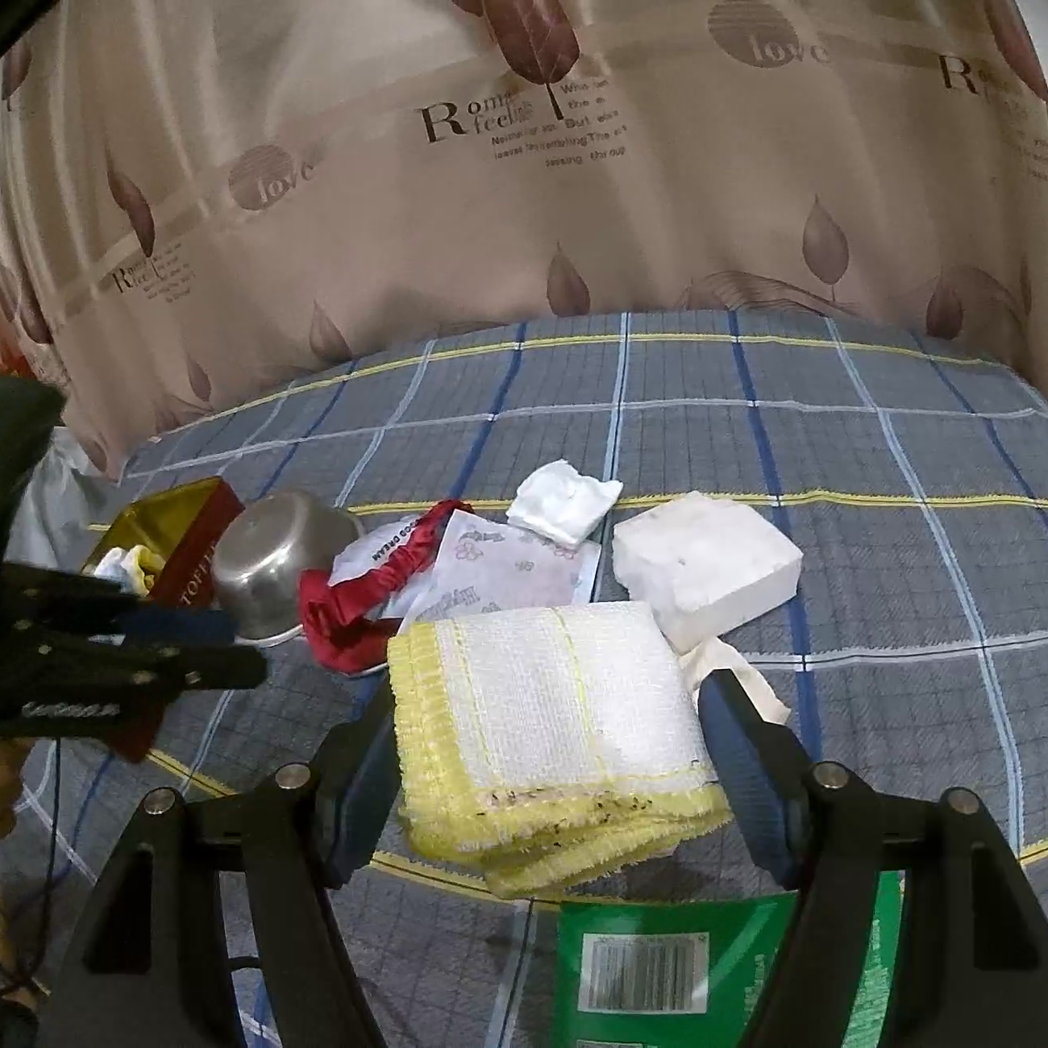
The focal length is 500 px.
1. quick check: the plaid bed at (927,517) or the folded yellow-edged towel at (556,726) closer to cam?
Going with the folded yellow-edged towel.
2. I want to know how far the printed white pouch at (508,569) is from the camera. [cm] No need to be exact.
Approximately 24 cm.
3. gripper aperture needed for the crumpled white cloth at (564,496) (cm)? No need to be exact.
Maybe 5 cm.
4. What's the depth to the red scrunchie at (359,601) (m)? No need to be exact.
0.23 m from the camera.
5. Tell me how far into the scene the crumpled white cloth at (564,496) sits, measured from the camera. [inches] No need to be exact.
The crumpled white cloth at (564,496) sits about 11 in away.
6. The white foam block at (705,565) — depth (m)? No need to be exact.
Roughly 0.21 m.
